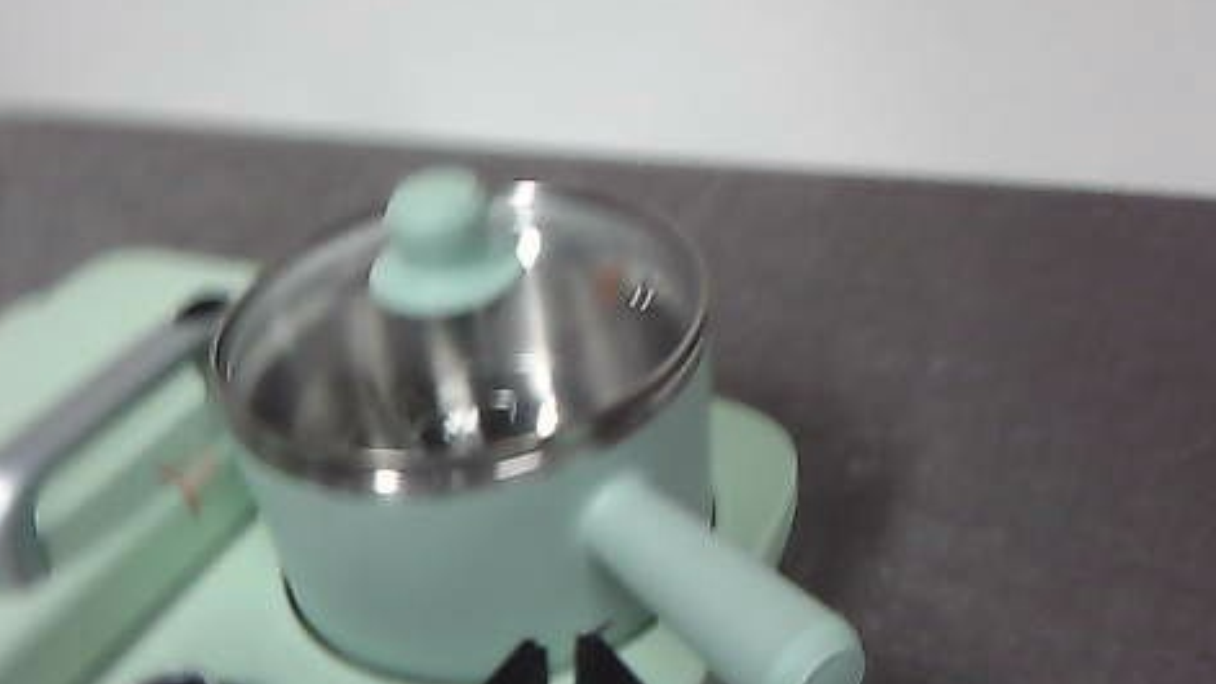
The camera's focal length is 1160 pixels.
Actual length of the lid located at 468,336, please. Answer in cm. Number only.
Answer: 15.6
